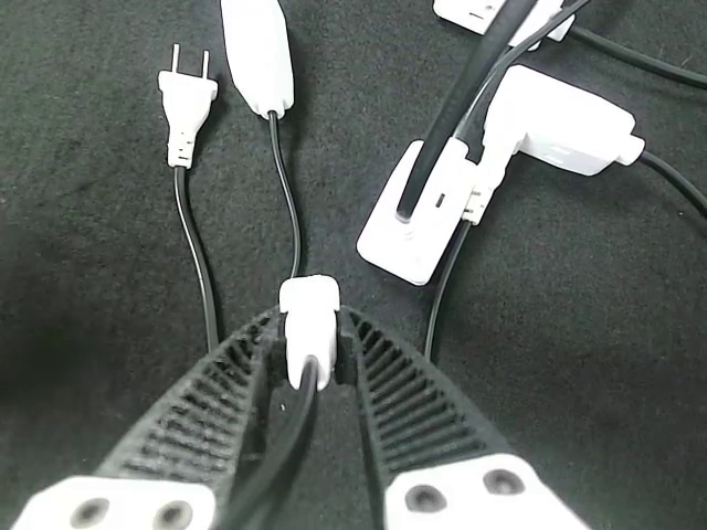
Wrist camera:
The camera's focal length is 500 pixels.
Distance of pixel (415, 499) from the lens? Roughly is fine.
77 millimeters

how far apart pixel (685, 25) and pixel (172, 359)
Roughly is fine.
255 millimeters

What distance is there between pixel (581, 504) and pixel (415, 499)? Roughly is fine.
127 millimeters

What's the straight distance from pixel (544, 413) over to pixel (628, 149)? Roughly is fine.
99 millimeters

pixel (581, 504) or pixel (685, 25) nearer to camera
pixel (581, 504)

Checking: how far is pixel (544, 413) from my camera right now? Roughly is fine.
180 millimeters

